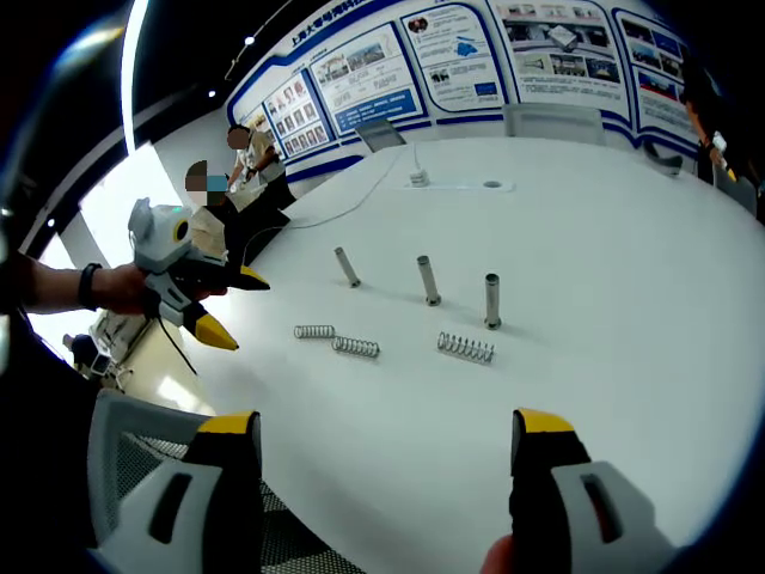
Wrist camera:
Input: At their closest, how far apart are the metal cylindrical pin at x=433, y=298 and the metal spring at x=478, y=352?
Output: Approximately 4.9 cm.
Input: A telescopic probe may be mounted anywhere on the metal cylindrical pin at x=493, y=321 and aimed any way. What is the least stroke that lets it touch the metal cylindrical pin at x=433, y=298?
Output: Approximately 5.8 cm.
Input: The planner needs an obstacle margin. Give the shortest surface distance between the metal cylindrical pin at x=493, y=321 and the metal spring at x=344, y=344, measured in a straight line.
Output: Approximately 10.5 cm.
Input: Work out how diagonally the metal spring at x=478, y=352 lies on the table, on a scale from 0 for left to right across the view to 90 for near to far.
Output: Approximately 35 deg.
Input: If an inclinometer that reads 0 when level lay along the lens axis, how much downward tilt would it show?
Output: Approximately 38 deg.
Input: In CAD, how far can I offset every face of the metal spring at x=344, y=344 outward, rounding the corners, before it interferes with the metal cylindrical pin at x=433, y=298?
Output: Approximately 7.0 cm.
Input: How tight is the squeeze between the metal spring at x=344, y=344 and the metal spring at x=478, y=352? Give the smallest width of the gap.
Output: Approximately 5.7 cm.
